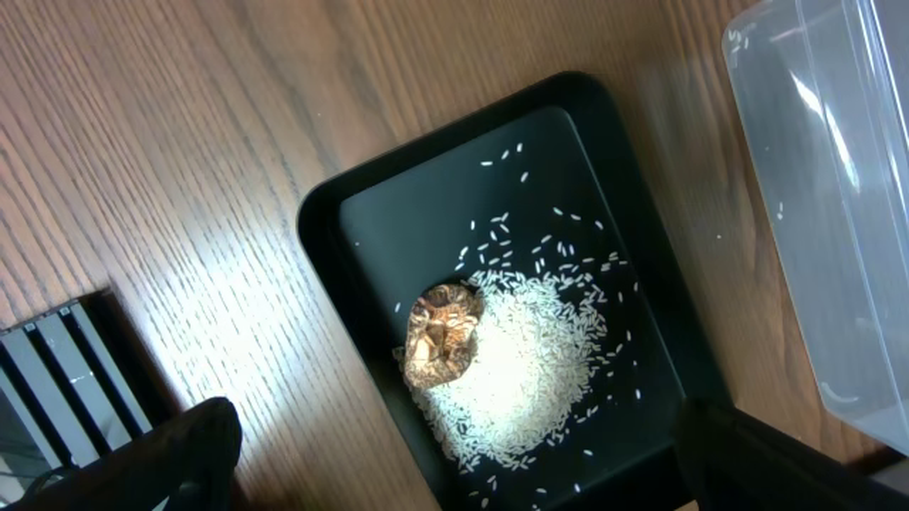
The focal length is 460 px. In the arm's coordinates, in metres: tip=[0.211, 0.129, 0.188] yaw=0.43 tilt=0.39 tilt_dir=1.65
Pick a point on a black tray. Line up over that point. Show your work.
Black tray: pixel (387, 215)
Where the gripper would land: (412, 281)
Offset right in the image ≈ -0.015 m
Offset up in the image ≈ 0.041 m
Image right, in the arm's axes = (cos(yaw), sin(yaw)) = (cos(0.43), sin(0.43)) = (0.909, 0.417)
Image up, in the arm's axes = (-sin(yaw), cos(yaw)) = (-0.417, 0.909)
Move = offset right × image right + offset up × image up = -0.015 × (0.909, 0.417) + 0.041 × (-0.417, 0.909) = (-0.031, 0.031) m
New position = tip + move = (0.211, 0.129) + (-0.031, 0.031) = (0.180, 0.160) m
Length of the move = √((-0.031)² + 0.031²) = 0.044 m
Lined up already (within 0.02 m)? 0.044 ≥ 0.02, so no
